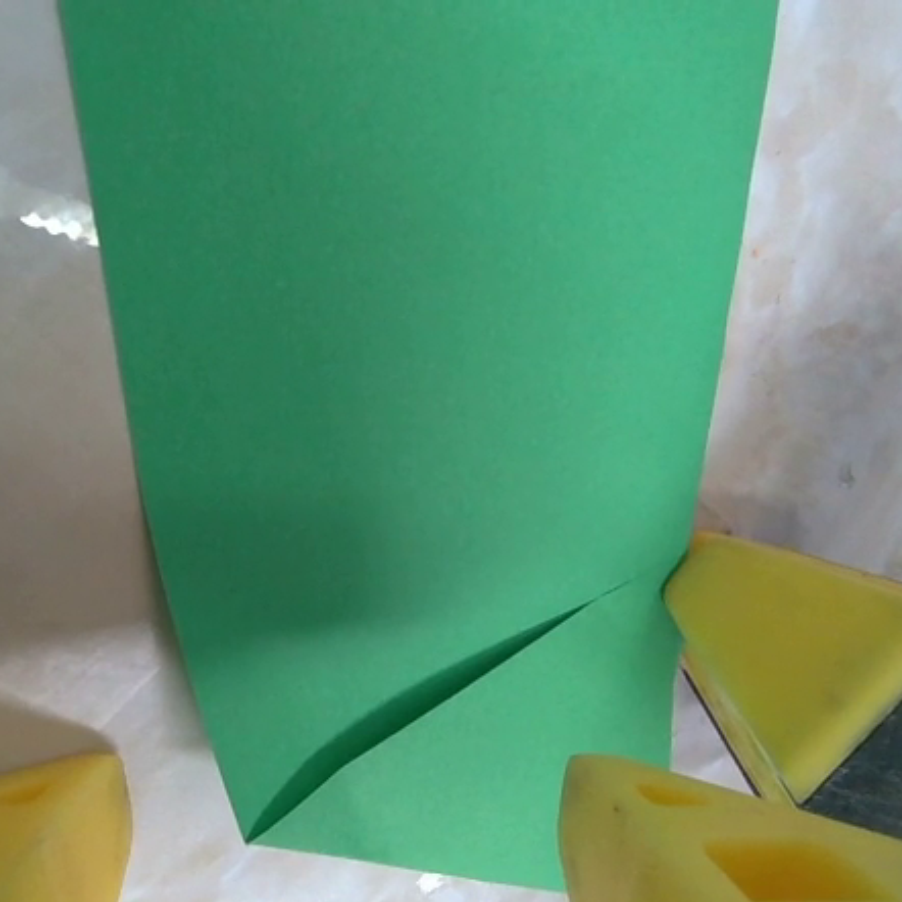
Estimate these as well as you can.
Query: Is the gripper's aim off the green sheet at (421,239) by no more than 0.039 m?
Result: nope
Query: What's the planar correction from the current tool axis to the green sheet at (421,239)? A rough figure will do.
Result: 1 cm right and 6 cm up
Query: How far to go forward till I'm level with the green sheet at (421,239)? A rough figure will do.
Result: approximately 2 cm
